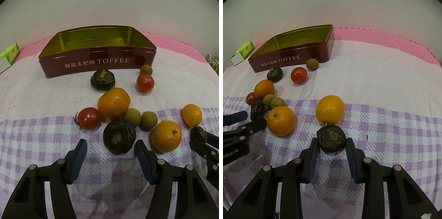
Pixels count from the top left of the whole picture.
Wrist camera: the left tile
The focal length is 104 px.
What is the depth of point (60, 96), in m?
0.157
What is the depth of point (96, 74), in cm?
15.3
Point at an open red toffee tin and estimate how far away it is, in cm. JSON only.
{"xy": [97, 62], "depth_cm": 17.3}
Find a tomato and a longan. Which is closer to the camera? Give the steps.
Tomato: pixel (89, 118), depth ≈ 11.7 cm
Longan: pixel (146, 69), depth ≈ 17.2 cm
Depths: 11.7 < 17.2
Closer to the camera: tomato
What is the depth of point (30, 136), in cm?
12.0
